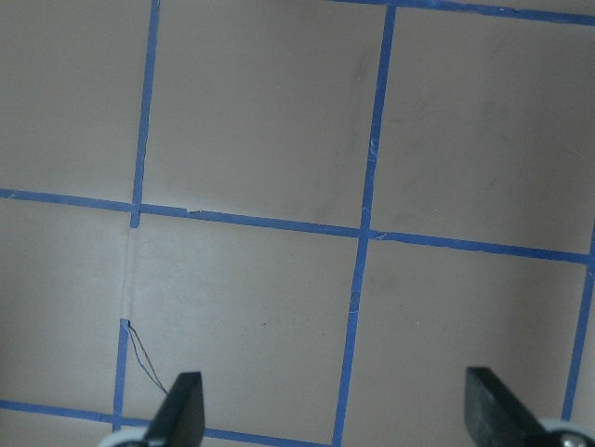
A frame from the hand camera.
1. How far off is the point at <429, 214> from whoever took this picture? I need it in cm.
That's 45.2 cm.
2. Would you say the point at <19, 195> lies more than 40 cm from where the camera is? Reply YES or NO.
YES
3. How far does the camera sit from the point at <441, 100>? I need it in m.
Maybe 0.443 m.
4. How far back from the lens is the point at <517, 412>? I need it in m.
Around 0.115 m.
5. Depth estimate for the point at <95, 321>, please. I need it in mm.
477 mm from the camera.
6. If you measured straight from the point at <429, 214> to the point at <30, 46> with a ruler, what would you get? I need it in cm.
It's about 45.9 cm.
